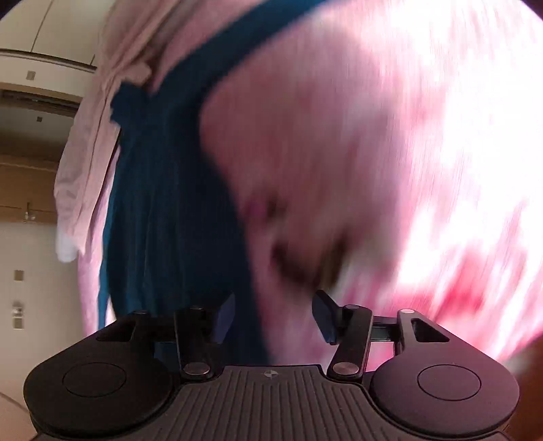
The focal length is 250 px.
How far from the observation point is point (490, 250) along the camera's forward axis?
13.8 cm

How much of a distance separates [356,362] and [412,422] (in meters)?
0.03

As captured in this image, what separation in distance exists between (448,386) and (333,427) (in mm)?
32

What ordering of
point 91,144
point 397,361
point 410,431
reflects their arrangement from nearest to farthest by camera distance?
point 410,431, point 397,361, point 91,144

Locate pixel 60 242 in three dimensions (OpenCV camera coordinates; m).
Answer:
(-1.028, 0.022, 0.902)

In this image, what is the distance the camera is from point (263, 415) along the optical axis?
4.4 centimetres

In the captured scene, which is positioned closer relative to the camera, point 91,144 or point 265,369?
point 265,369

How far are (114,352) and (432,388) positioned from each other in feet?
0.28

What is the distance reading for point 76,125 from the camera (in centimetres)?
66.4

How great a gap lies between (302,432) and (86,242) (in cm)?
107.9

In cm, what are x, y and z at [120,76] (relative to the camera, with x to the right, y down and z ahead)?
(-42.0, -44.1, 49.4)

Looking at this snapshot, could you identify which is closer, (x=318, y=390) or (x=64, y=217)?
(x=318, y=390)

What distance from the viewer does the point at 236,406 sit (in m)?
0.05

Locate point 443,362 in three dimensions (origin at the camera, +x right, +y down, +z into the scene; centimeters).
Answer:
(4.8, 3.5, 5.3)

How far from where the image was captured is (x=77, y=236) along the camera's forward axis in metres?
0.77

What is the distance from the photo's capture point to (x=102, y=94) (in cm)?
53.5

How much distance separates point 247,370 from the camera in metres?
0.06

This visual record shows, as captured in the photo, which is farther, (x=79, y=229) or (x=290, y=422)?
(x=79, y=229)

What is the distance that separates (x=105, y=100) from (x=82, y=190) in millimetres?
327

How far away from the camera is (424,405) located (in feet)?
0.13

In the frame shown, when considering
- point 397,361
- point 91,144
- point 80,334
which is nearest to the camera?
point 397,361

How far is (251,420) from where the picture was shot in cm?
4.2
